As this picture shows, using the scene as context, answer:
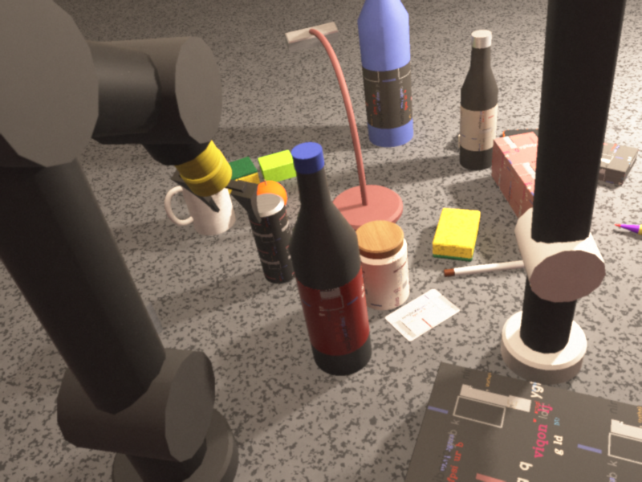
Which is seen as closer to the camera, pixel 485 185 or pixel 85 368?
pixel 85 368

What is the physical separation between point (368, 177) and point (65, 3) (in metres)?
1.851

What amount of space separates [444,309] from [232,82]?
3.044 feet

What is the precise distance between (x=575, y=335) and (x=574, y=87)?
1.082 feet

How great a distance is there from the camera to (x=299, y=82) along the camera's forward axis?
139.7 cm

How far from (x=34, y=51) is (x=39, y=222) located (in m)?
0.113

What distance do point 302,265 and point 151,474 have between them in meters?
0.259

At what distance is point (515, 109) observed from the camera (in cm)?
115.2

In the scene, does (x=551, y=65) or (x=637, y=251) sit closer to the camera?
(x=551, y=65)

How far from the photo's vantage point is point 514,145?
92.1cm

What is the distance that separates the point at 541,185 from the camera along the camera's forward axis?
1.728ft

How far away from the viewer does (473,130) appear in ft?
3.154

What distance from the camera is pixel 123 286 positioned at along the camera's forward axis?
0.461 meters

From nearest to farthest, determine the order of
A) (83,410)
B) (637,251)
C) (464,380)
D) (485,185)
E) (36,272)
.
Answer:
1. (36,272)
2. (83,410)
3. (464,380)
4. (637,251)
5. (485,185)

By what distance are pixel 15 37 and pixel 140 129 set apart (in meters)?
0.204

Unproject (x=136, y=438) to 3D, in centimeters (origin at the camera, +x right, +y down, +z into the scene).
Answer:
(-16.3, 17.5, 51.0)

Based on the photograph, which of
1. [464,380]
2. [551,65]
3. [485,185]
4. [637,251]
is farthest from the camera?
[485,185]

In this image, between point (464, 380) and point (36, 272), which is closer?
point (36, 272)

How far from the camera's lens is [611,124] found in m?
1.063

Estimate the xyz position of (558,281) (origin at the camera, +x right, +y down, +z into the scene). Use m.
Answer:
(0.234, 0.040, 0.565)

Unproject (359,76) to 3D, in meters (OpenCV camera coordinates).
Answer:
(0.091, -0.392, 1.374)

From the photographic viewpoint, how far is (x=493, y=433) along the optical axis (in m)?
0.569

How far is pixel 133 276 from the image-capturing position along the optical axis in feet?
3.007
